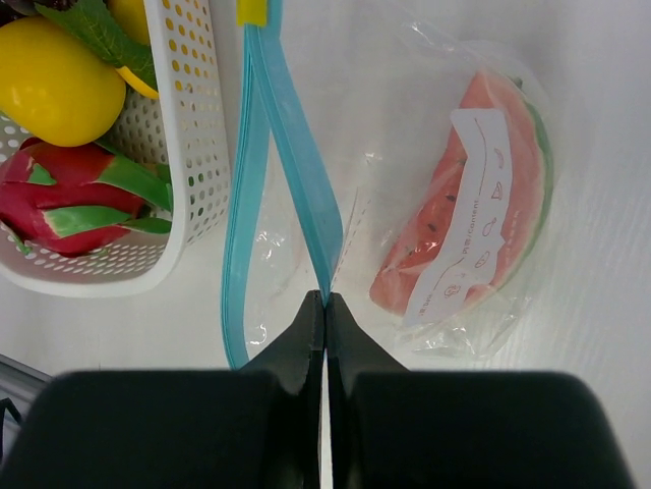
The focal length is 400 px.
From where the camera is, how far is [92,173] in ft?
0.936

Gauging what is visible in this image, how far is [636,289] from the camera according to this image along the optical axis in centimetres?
23.4

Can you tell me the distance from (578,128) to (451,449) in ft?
0.825

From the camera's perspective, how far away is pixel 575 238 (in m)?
0.240

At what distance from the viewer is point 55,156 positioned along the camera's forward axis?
0.282 m

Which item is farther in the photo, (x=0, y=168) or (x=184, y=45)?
(x=0, y=168)

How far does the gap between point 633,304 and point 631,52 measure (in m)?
0.142

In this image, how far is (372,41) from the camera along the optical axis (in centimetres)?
25.7

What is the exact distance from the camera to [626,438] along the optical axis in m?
0.255

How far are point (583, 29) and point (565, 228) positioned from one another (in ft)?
0.363

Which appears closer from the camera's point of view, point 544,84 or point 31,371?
point 544,84

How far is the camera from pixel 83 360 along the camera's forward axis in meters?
0.453

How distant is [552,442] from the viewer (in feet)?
0.101

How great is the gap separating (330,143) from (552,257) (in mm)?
165

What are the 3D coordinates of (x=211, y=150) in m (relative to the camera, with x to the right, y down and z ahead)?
(-0.082, -0.068, 0.276)

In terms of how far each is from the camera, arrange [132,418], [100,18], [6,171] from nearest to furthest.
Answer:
[132,418], [100,18], [6,171]

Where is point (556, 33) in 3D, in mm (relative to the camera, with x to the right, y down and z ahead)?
(127, -120, 220)

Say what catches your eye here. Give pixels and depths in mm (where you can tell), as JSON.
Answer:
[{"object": "red watermelon slice", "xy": [434, 218]}, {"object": "pale blue zipper", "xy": [291, 153]}, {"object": "red-and-green dragon fruit", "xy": [70, 203], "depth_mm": 281}]
